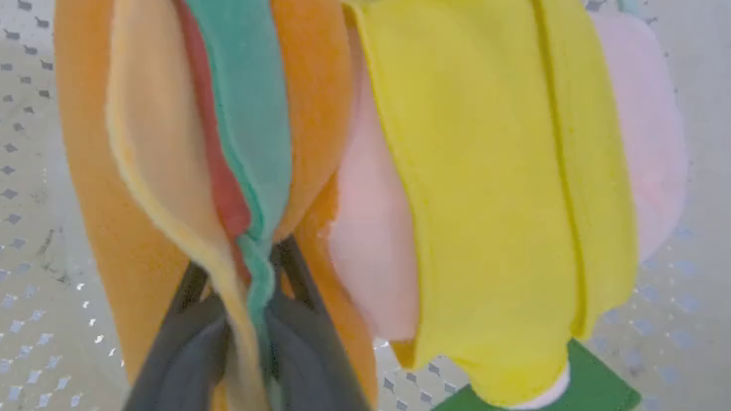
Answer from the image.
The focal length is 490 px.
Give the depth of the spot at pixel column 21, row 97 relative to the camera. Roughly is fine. Its depth is about 20 centimetres.
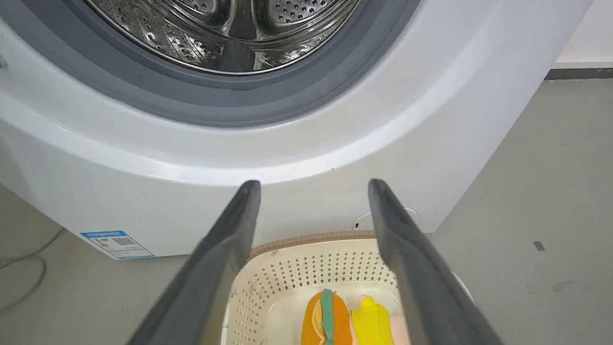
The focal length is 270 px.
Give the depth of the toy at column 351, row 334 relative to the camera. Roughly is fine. Its depth is about 37 centimetres.
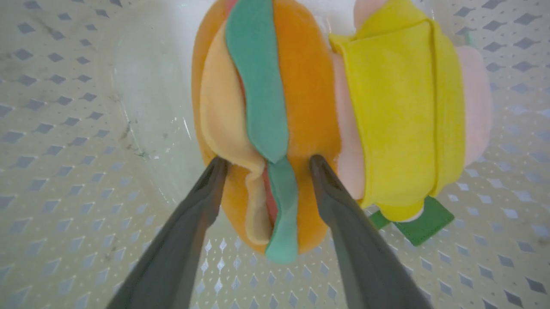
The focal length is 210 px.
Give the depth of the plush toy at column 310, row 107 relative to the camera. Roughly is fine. Its depth is about 10 centimetres.
